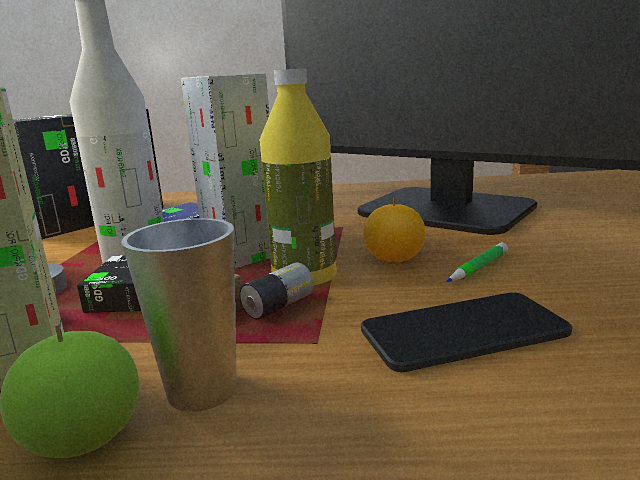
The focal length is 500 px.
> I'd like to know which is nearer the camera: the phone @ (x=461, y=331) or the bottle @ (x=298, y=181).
the phone
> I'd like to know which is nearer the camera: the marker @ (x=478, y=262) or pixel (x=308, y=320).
pixel (x=308, y=320)
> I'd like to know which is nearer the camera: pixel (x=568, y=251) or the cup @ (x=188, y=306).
the cup @ (x=188, y=306)
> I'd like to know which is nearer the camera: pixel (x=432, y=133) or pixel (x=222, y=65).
pixel (x=432, y=133)
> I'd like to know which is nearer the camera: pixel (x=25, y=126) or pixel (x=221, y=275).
pixel (x=221, y=275)
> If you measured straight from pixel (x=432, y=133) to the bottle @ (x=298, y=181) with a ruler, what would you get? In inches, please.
12.5 inches
